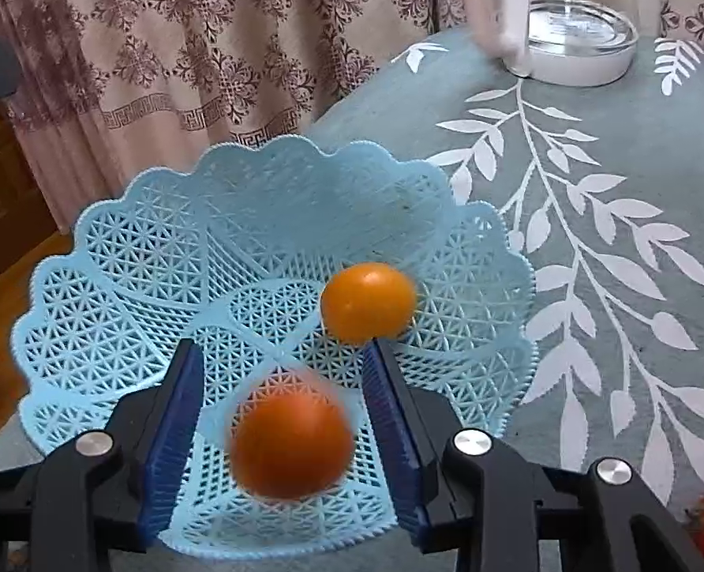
Q1. Distance from camera: which is greater, pixel (256, 528) or pixel (580, 45)?
A. pixel (256, 528)
B. pixel (580, 45)
A1. B.

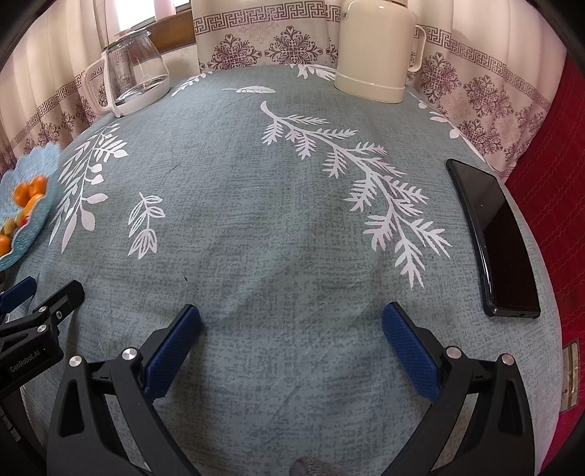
Q2. Distance from camera: which is greater, pixel (362, 162) or pixel (286, 67)?
A. pixel (286, 67)
B. pixel (362, 162)
A2. A.

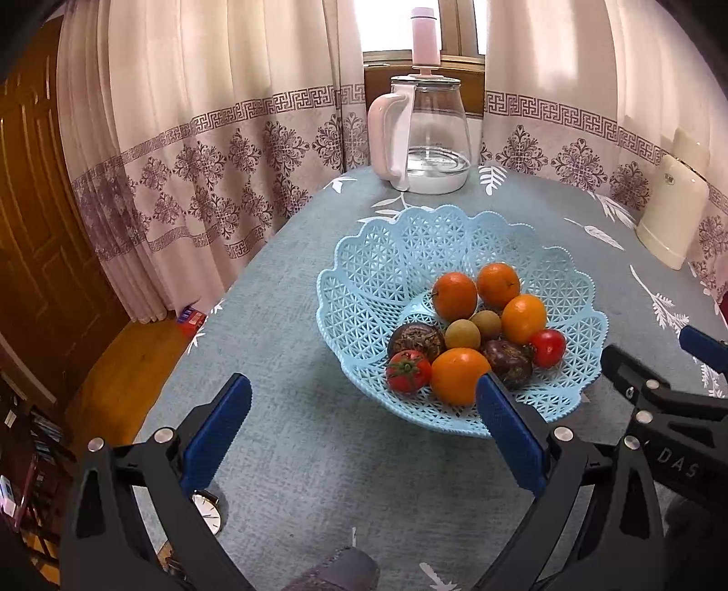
Q3. Distance from camera: which is greater, pixel (526, 472) or pixel (389, 452)?
A. pixel (389, 452)
B. pixel (526, 472)
A3. A.

